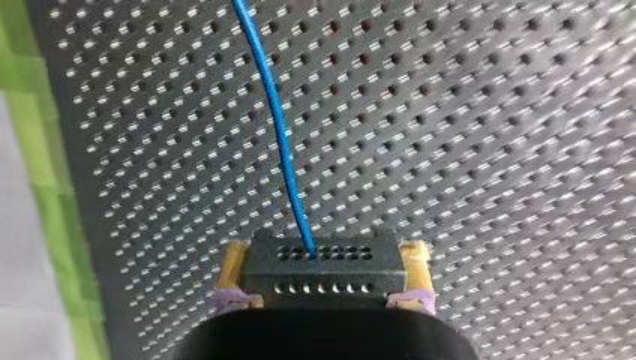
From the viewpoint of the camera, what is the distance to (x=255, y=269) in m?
0.11

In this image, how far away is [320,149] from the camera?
32.6cm

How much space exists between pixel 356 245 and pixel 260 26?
0.722ft

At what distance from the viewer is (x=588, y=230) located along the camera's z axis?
12.78 inches

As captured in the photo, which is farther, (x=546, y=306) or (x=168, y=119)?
(x=546, y=306)

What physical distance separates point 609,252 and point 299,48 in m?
0.27

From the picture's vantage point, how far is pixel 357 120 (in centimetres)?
31.5

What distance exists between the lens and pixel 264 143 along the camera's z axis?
32.9 cm

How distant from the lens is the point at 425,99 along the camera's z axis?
0.30 metres

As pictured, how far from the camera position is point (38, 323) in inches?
18.47

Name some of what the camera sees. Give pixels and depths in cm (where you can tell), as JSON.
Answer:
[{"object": "black rectangular connector block", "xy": [323, 260], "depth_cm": 10.7}, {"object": "green tape", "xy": [38, 150], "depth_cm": 36.4}, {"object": "thin blue cable", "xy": [273, 113]}]

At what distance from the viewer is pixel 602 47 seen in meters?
0.27

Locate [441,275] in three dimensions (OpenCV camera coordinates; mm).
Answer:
(98, 67, 365)

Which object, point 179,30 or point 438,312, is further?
point 438,312

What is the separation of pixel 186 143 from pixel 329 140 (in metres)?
0.11

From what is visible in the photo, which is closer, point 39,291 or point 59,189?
point 59,189

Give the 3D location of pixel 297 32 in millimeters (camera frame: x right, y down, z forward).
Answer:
(-14, -102, 289)

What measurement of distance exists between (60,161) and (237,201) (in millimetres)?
147
